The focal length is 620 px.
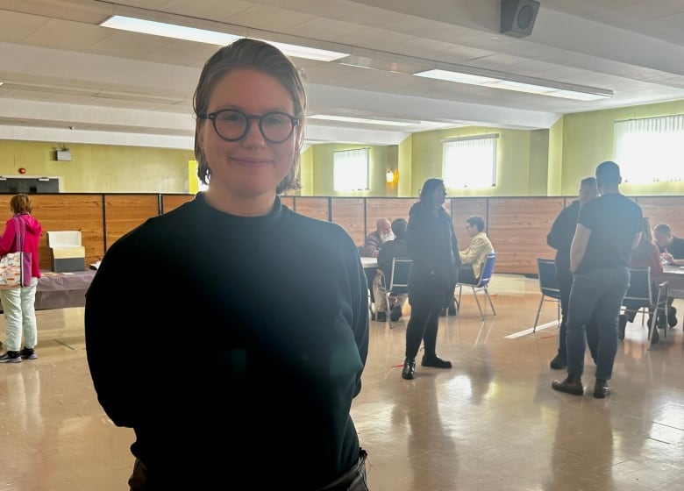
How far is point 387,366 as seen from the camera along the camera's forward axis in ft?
16.6

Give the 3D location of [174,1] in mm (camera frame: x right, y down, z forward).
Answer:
(-1300, -1900, 4820)

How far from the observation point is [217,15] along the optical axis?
5.29 m

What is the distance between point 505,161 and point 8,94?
9266mm

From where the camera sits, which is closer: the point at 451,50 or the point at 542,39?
the point at 542,39

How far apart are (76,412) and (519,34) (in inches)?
177

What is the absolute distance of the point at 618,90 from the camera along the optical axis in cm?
948

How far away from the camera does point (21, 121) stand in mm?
10398

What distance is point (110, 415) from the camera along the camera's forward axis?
3.10 feet

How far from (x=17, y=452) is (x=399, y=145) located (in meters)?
12.8

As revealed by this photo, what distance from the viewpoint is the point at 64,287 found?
18.6 ft

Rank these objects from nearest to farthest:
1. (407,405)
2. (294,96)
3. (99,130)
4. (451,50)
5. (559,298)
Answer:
(294,96) < (407,405) < (559,298) < (451,50) < (99,130)

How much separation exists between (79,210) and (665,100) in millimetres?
9323

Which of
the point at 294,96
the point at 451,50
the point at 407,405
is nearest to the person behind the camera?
the point at 294,96

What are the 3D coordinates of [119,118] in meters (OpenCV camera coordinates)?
(-3.88, -2.21, 10.82)

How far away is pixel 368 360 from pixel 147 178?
11.6m

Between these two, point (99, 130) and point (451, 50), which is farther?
point (99, 130)

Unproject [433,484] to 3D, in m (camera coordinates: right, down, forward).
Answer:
(0.44, 1.14, 2.96)

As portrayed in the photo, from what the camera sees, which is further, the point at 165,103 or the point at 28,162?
the point at 28,162

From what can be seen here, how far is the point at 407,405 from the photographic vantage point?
4.10 m

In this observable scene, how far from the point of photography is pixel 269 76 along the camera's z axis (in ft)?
3.12

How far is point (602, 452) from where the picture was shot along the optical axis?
3311 mm

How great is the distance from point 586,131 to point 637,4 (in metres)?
6.54
